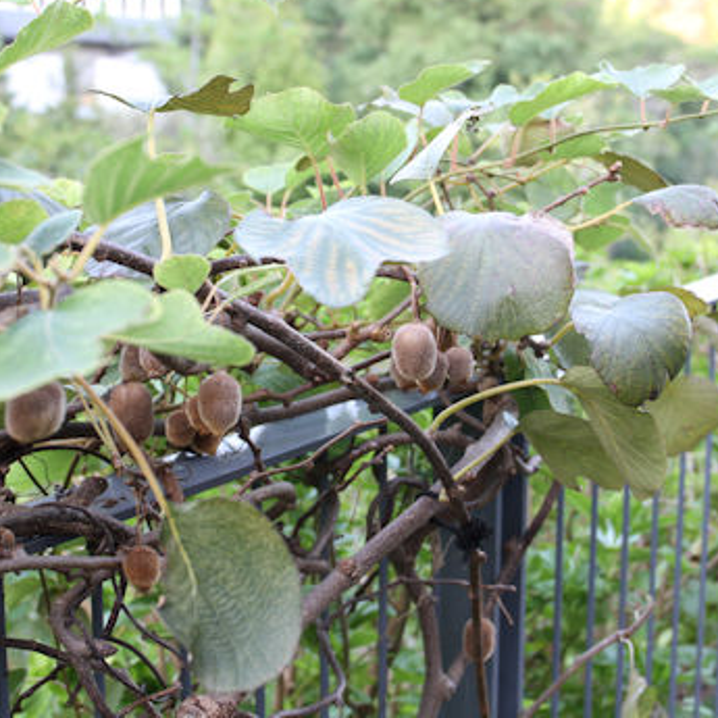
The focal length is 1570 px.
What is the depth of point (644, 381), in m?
1.381
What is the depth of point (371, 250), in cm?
115.2
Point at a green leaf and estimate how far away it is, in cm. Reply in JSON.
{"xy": [344, 244], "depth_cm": 115.7}
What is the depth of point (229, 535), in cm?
113.6
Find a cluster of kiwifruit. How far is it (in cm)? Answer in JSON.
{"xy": [427, 361], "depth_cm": 140.2}
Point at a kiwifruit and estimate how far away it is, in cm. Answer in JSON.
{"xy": [219, 402], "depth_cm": 128.0}
